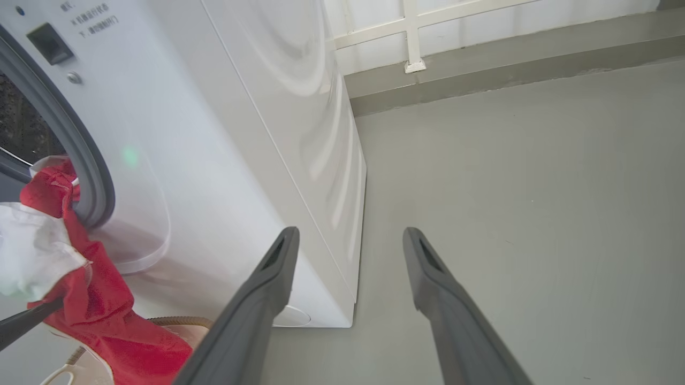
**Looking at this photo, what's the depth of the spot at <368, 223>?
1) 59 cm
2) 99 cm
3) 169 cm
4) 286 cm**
1) 59 cm

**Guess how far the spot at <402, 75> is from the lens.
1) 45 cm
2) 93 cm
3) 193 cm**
2) 93 cm

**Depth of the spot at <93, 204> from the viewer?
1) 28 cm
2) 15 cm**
1) 28 cm

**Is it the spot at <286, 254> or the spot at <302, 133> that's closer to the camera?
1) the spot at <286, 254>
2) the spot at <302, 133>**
1) the spot at <286, 254>

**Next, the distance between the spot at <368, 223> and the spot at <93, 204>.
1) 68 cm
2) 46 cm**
2) 46 cm

